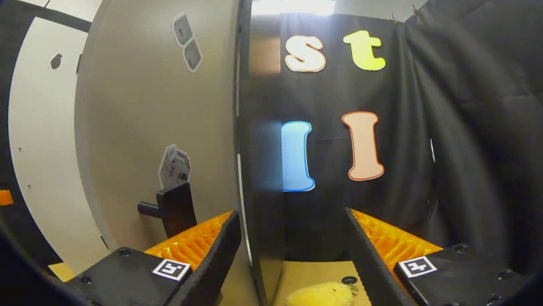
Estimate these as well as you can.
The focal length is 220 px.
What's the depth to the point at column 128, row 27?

10cm

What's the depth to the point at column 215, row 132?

26cm

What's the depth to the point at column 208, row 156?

24cm

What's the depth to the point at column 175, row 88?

17cm

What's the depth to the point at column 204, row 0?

18cm

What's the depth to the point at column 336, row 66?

82cm

